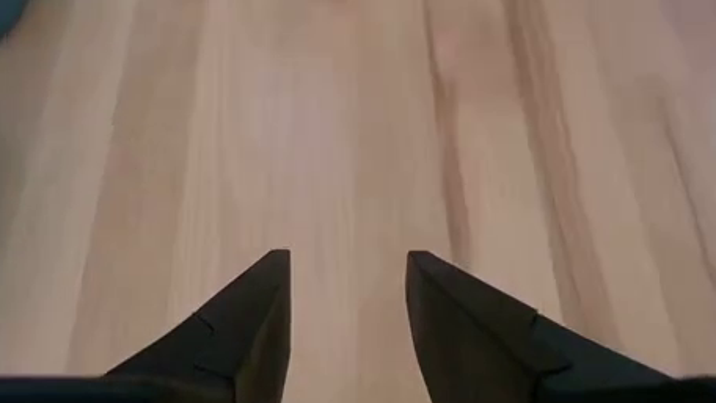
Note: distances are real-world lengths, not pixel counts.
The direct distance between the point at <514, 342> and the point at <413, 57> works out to 257 millimetres.
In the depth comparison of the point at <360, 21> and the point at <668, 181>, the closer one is the point at <668, 181>.
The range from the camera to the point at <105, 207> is 267 millimetres.
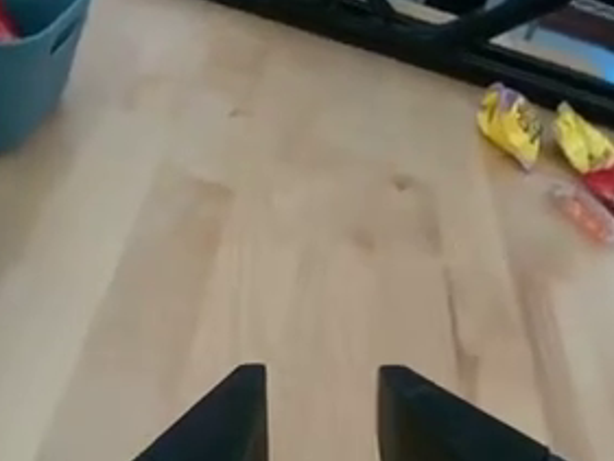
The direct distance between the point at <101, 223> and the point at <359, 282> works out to 149 millimetres.
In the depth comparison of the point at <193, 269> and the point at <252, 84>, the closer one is the point at <193, 269>.
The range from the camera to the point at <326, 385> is 342 millimetres.
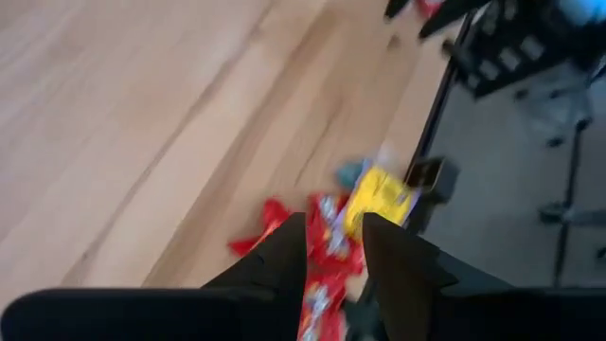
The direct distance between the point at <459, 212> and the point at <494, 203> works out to 300 millimetres.
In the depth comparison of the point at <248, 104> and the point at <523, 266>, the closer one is the point at <248, 104>.
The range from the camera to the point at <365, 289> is 312 millimetres.
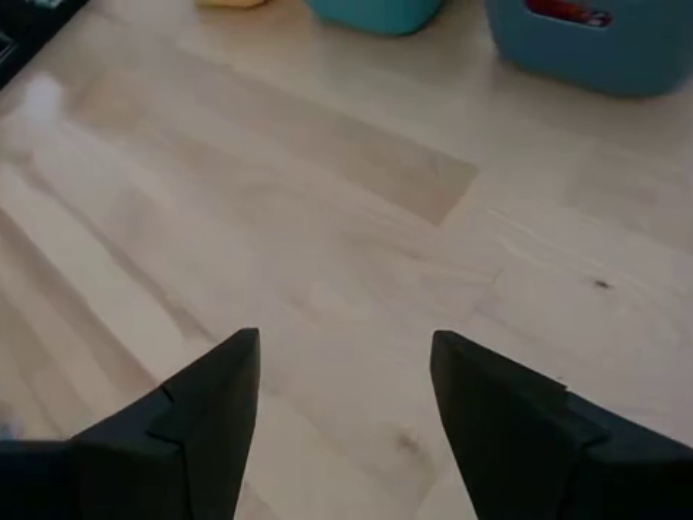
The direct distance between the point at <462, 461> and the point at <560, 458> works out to 31 millimetres.
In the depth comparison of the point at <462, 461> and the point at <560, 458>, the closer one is the point at <560, 458>.
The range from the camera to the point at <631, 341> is 238 millimetres.
